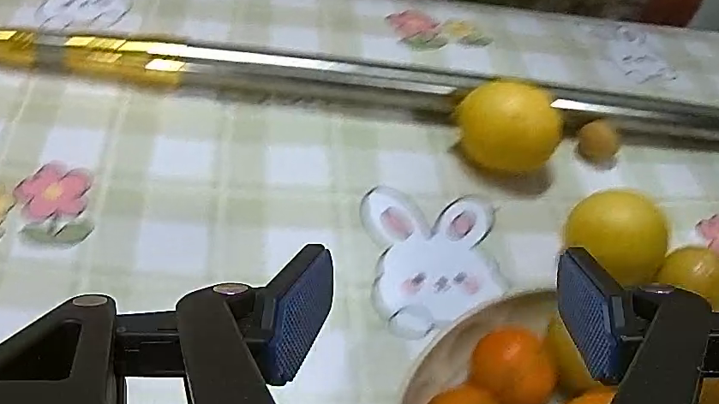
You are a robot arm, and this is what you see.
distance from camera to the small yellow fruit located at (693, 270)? 31.0 cm
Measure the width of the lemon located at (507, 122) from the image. 6.0 cm
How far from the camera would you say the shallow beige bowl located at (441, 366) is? 25.8 cm
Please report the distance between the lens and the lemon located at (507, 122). 36.2 cm
